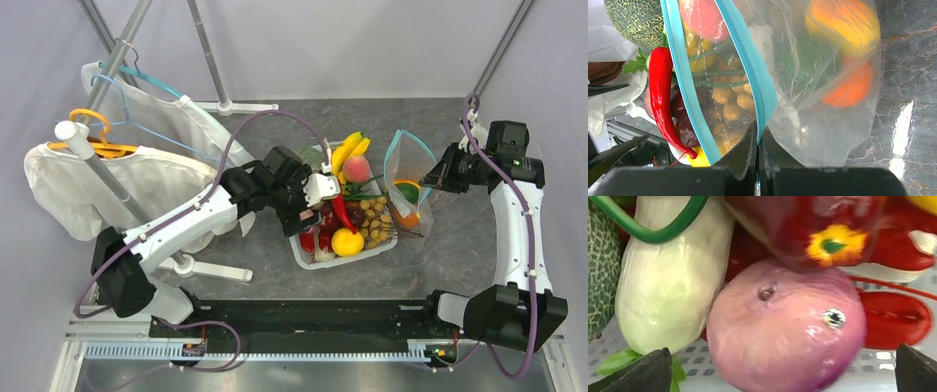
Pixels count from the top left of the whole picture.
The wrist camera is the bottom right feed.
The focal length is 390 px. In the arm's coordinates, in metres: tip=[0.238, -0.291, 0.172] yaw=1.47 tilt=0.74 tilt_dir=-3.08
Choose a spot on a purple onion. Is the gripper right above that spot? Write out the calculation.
Purple onion: at (786, 330)
Spot straight below the gripper: (788, 345)
Offset right in the picture: about -0.001 m
Offset up in the picture: about 0.005 m
Picture right, in the arm's axes = (cos(yaw), sin(yaw)) = (cos(1.47), sin(1.47)) = (0.101, 0.995)
Picture up, in the arm's axes = (-sin(yaw), cos(yaw)) = (-0.995, 0.101)
Move = offset right * picture right + offset up * picture up = -0.001 * (0.101, 0.995) + 0.005 * (-0.995, 0.101) = (-0.005, 0.000) m
New position = tip + move = (0.238, -0.291) + (-0.005, 0.000) = (0.233, -0.291) m
Length of the move = sqrt((-0.005)^2 + 0.000^2) = 0.005 m
Lined up (within 0.02 m)? 0.005 < 0.02, so yes
